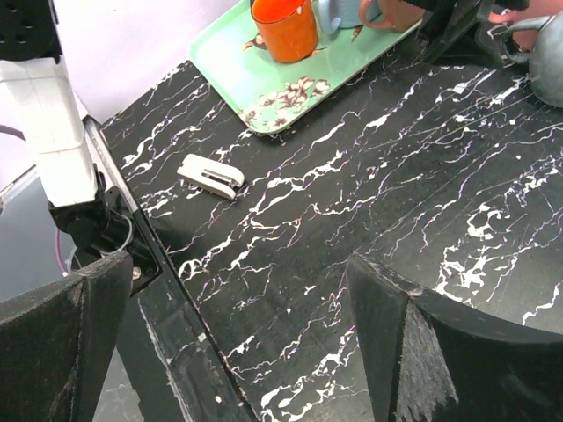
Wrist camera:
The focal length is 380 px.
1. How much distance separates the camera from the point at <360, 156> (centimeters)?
I'd say 51.2 centimeters.
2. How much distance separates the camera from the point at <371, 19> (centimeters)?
I'd say 55.4 centimeters.
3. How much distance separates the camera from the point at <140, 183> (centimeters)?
I'd say 62.1 centimeters.
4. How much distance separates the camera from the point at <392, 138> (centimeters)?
I'd say 50.8 centimeters.
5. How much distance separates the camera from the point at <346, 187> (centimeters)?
I'd say 49.9 centimeters.
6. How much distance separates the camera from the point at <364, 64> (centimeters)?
I'd say 56.2 centimeters.
